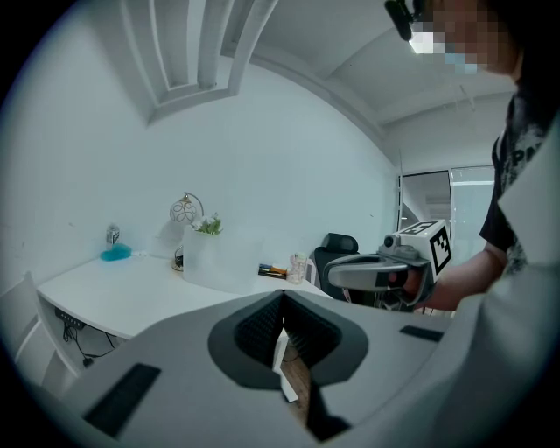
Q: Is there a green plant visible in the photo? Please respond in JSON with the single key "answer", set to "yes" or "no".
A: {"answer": "yes"}
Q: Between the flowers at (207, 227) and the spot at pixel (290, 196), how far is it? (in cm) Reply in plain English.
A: The estimated distance from the flowers at (207, 227) to the spot at pixel (290, 196) is 61.5 cm.
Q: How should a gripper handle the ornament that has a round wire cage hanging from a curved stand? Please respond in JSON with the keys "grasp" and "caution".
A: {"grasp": "Hold it gently by its stand or base and keep it upright.", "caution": "Avoid squeezing the wire cage, as it may bend, and move slowly so that the hanging part does not swing."}
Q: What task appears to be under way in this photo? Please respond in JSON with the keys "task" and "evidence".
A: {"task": "A person appears to be operating hand-held gripper equipment near a white table, possibly to record a manipulation demonstration; the exact goal is not clear.", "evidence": "Gripper jaws are visible at the bottom of the view, and the person is holding a grey device with a black-and-white marker block on it."}
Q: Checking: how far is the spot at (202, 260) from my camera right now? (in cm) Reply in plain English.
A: The camera's distance to the spot at (202, 260) comes out to 50.9 cm.
